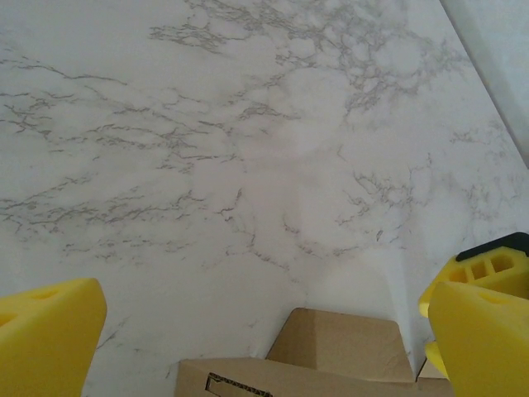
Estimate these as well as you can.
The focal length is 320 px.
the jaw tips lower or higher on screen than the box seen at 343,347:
higher
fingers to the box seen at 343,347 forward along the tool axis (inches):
3.5
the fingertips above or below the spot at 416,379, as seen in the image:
above
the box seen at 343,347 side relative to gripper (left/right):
right
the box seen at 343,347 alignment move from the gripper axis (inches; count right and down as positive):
[2.3, 5.8]
